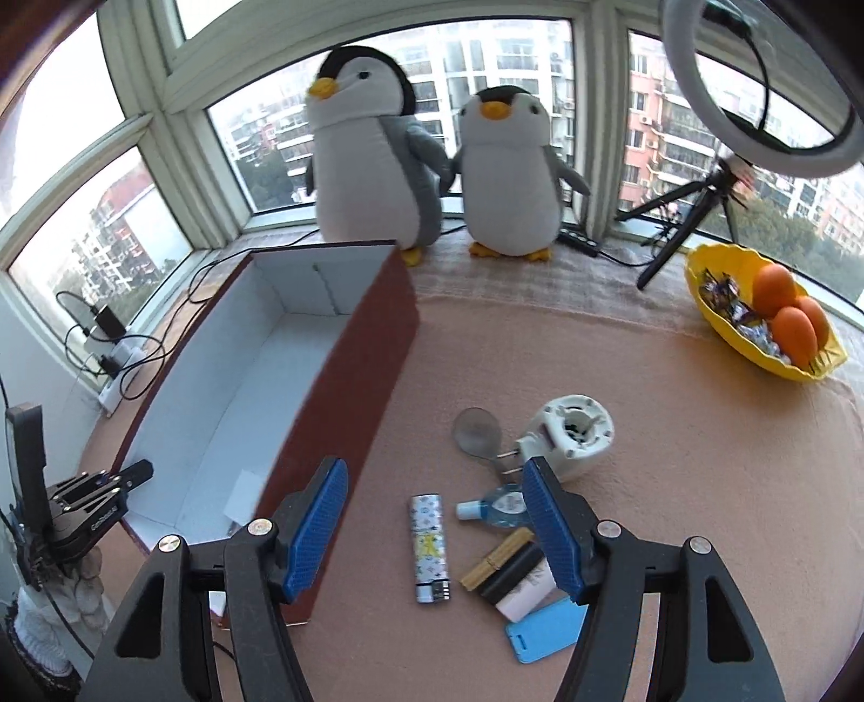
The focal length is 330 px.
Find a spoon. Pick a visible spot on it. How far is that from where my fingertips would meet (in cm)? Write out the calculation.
Where the fingertips would meet: at (436, 467), depth ≈ 12.9 cm
Spoon: at (476, 430), depth ≈ 26.1 cm
Ahead = object depth − fingertip depth = 26.1 − 12.9 = 13.2 cm
Right of the fingertips ≈ 3.3 cm
Down from the fingertips ≈ 0.7 cm
Total distance = √(ahead² + right² + down²) = √(13.2² + 3.3² + 0.7²) = 13.6 cm
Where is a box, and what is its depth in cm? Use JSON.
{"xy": [346, 378], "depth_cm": 22.3}
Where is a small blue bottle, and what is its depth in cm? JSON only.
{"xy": [497, 505], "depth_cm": 21.6}
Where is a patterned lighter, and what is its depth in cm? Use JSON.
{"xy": [430, 546], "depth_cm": 21.4}
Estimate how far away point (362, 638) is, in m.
0.19
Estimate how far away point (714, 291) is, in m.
0.27
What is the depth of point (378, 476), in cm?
26.1
